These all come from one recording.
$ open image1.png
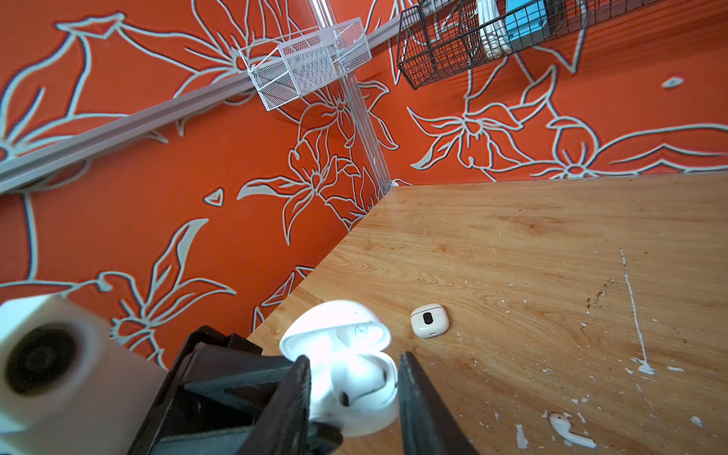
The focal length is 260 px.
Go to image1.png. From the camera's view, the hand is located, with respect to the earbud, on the left.
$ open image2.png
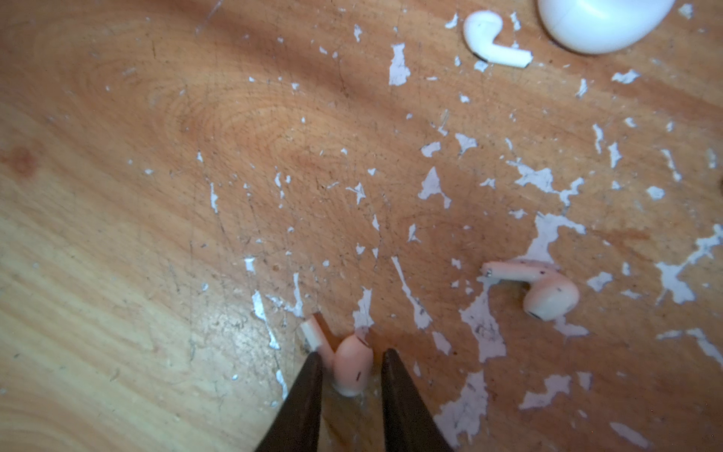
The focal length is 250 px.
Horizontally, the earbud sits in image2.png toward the right.
